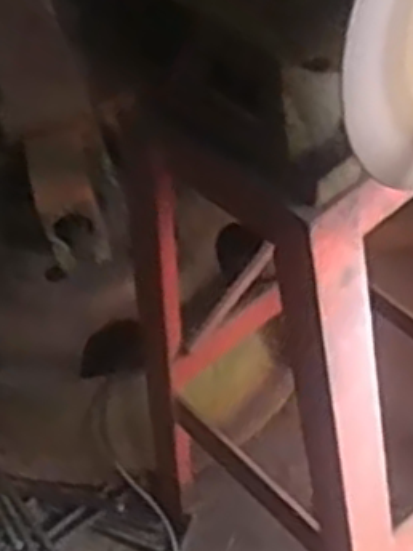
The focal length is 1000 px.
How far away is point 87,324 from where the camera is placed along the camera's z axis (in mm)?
1248

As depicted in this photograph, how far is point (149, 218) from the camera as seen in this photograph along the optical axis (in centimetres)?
93.5

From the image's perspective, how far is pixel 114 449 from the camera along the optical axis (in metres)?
1.31

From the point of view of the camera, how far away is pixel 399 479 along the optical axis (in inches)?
48.65

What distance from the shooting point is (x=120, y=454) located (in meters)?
1.31

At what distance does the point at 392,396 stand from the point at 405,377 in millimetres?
29

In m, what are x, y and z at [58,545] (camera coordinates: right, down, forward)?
(-0.190, 0.349, 1.309)

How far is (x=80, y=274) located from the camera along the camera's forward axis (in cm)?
124.6

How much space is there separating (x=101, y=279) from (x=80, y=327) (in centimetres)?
7.0

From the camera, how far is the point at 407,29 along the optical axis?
537 mm

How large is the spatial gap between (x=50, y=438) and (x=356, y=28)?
0.96 m

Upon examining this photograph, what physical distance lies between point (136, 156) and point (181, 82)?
0.305ft

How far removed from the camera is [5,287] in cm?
131.0

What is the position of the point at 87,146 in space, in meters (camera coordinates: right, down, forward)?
(-0.137, -0.149, 1.203)

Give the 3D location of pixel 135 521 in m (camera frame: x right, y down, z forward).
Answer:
(-0.092, 0.320, 1.308)

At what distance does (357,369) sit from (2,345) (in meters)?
0.65

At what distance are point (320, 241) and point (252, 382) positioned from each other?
2.109 ft

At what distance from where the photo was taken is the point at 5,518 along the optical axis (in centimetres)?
134.5
